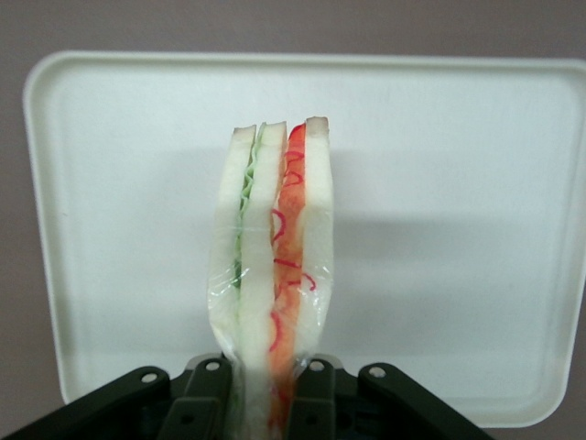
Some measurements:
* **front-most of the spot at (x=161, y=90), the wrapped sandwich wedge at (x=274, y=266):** The wrapped sandwich wedge at (x=274, y=266).
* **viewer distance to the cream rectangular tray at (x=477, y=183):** 0.248 m.
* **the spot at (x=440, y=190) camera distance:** 0.249 m.
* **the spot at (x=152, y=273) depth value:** 0.259 m.
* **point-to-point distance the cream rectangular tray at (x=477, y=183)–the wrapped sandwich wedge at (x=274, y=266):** 0.188 m.
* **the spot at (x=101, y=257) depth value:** 0.255 m.
